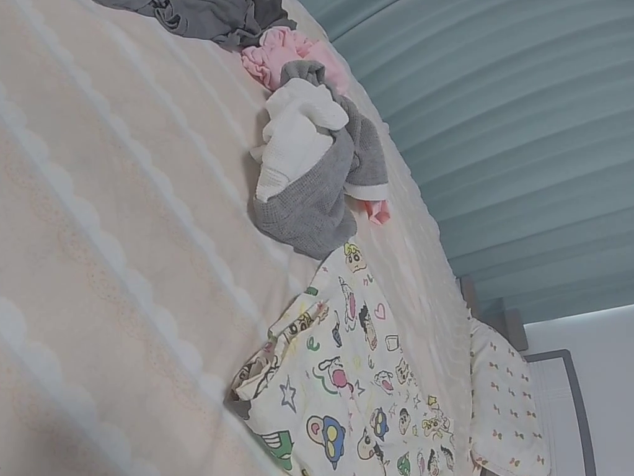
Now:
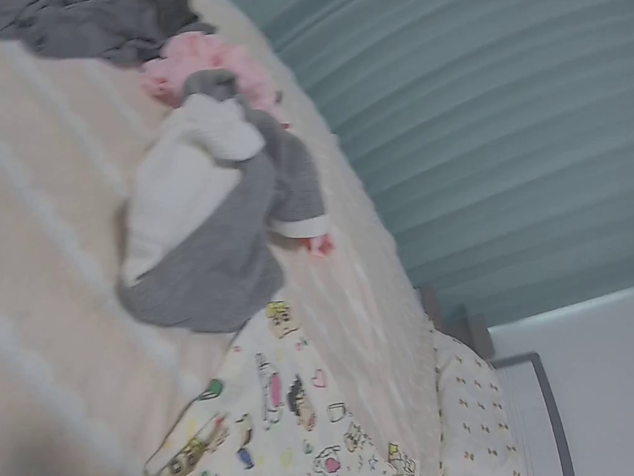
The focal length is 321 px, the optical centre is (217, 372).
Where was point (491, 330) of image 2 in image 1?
[526, 326]
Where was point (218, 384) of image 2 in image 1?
[314, 289]
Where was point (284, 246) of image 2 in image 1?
[351, 206]
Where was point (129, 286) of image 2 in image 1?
[263, 203]
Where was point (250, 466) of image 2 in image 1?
[339, 345]
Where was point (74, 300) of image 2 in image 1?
[224, 206]
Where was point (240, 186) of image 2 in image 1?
[333, 148]
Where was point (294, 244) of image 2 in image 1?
[359, 207]
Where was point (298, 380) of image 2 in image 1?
[365, 307]
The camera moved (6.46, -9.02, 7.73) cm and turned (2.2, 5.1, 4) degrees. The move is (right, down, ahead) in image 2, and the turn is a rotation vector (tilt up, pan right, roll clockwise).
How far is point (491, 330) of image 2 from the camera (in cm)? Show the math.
Same point in image 1: (526, 326)
Lens distortion: too large to triangulate
Depth ~ 139.3 cm
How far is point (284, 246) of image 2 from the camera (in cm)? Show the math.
Same point in image 1: (351, 206)
Lens distortion: too large to triangulate
Depth ~ 40.7 cm
